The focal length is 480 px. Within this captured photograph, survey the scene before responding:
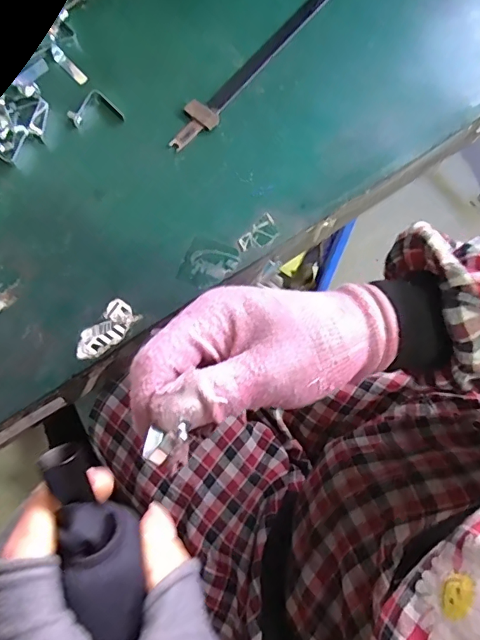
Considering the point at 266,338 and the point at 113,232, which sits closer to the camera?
the point at 266,338

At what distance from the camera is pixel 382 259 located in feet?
3.451

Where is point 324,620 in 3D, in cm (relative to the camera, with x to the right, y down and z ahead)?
(5.8, 20.5, 32.7)

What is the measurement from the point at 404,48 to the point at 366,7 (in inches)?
1.69

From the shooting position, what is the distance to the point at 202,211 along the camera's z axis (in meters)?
0.319

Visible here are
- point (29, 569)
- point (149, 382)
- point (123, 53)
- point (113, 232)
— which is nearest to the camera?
point (29, 569)

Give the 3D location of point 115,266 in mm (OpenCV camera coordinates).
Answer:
(-80, -34, 309)

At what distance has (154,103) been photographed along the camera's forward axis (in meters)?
0.337

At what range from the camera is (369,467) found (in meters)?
0.346

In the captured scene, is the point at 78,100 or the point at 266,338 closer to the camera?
the point at 266,338

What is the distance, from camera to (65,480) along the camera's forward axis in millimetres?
173

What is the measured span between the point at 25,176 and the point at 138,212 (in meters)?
0.083

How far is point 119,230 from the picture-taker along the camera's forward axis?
12.40 inches

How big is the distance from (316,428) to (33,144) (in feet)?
1.025

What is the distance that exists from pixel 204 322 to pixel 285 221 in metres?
0.120

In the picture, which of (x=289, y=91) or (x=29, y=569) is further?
(x=289, y=91)

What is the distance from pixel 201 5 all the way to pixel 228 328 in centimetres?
27.4

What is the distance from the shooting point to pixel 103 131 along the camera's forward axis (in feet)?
1.089

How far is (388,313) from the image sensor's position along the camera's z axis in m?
0.241

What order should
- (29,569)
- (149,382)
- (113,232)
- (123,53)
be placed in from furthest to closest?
1. (123,53)
2. (113,232)
3. (149,382)
4. (29,569)

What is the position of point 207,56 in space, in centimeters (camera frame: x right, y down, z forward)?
(-2.4, -19.4, 35.1)

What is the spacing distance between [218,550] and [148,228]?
0.822 feet

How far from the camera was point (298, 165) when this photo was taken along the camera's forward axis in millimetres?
332
